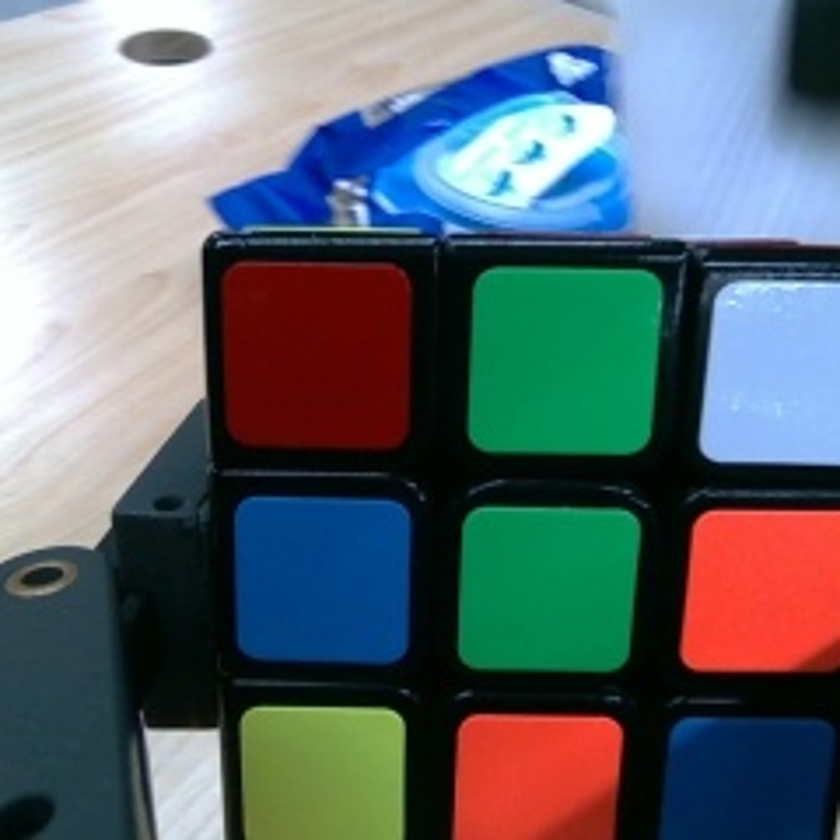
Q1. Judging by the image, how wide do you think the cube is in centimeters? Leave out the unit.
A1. 1.6

